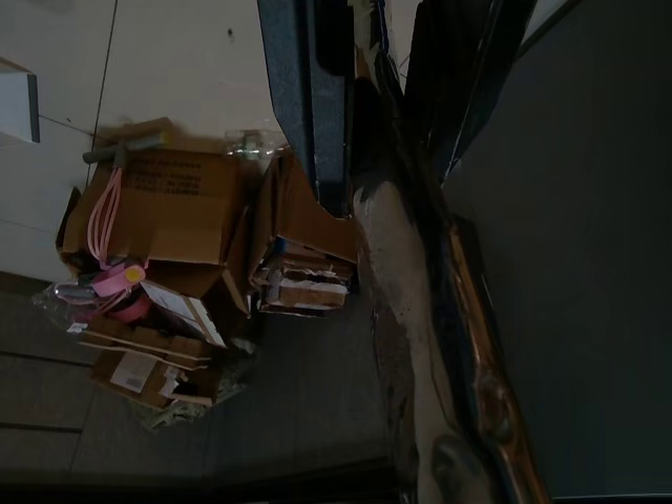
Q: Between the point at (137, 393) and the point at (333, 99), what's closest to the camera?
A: point at (333, 99)
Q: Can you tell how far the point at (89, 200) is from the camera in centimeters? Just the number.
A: 98.1
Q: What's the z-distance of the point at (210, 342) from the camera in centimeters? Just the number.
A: 111.9
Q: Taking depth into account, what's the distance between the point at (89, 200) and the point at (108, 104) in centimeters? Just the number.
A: 23.5
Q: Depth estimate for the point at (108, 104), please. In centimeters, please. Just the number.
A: 99.3
